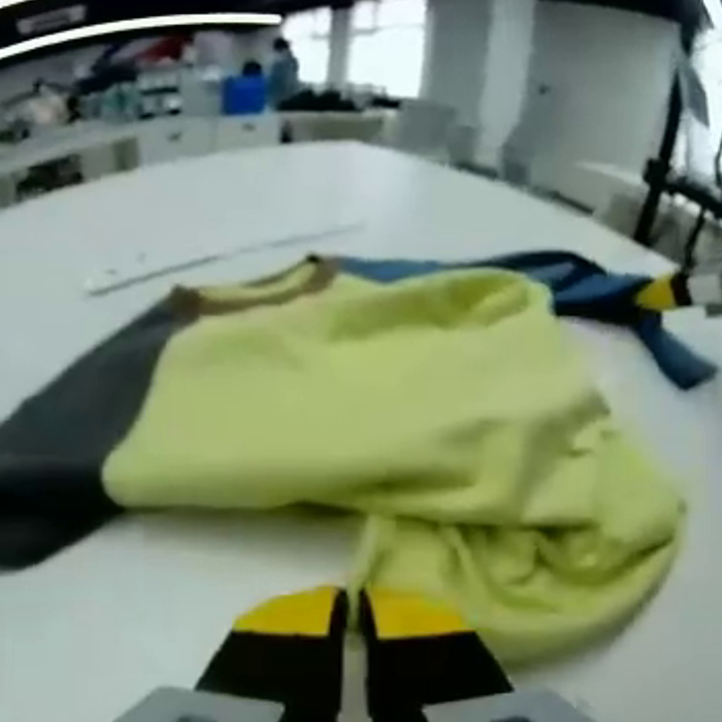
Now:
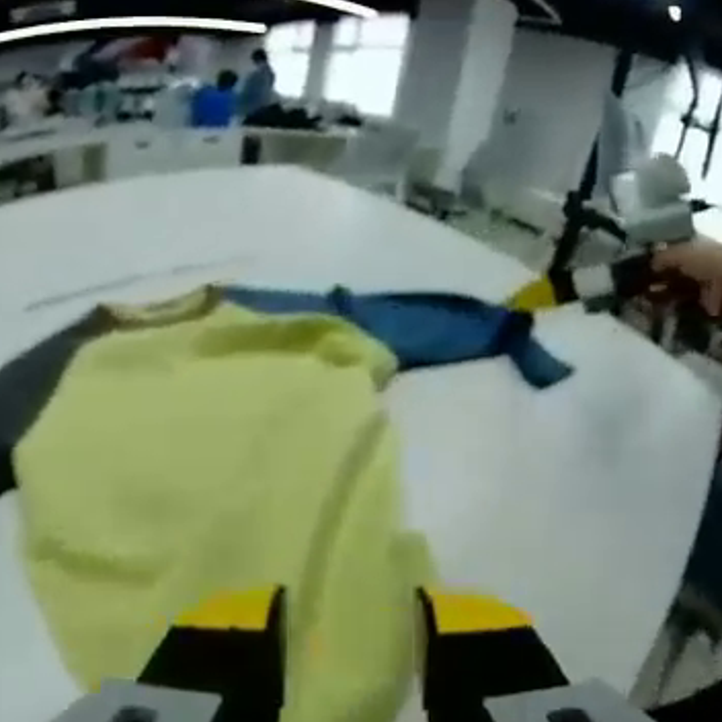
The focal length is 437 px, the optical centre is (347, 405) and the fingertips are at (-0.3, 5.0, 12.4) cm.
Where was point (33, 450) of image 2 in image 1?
[133, 464]
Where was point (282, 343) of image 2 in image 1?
[438, 314]
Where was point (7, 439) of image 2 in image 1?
[93, 457]
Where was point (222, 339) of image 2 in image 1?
[358, 315]
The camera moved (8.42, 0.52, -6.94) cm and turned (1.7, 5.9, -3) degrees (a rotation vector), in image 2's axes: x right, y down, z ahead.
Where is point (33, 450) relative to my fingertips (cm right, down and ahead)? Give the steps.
In image 1: (133, 464)
Lens distortion: too large to triangulate
Depth ≈ 22.7 cm
Right of the camera ≈ -20.1 cm
Down from the camera ≈ 2.9 cm
Offset = (right, down, depth) − fingertips = (-20.1, 2.9, 22.7) − (-0.3, 5.0, 12.4) = (-19.8, -2.1, 10.3) cm
Is that point where the fingertips would close? no
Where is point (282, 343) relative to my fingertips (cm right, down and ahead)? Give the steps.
In image 1: (438, 314)
Lens distortion: small
Corrected for the turn = (438, 314) rotated by (-1.7, -5.9, 3) degrees = (396, 332)
Shift in x = 396 − 282 = 114 px
Pixels from centre = 396 − 347 = 49 px
Depth = (focal length × move right − pixels from centre × move ahead) ÷ shift = (437 × 8.42 − 49 × (-6.94)) ÷ 114 = (3679.54 − (-340.06)) ÷ 114 = 4019.6 ÷ 114 = 35.3 cm
Right of the camera = (x − centre x) × depth ÷ focal length = (282 − 347) × 35.3 ÷ 437 = -5.3 cm
Down from the camera = (y − centre y) × depth ÷ focal length = (343 − 405) × 35.3 ÷ 437 = -5.0 cm
Offset = (right, down, depth) − fingertips = (-5.3, -5.0, 35.3) − (-0.3, 5.0, 12.4) = (-5.0, -10.0, 22.9) cm
Is that point where the fingertips would close? no
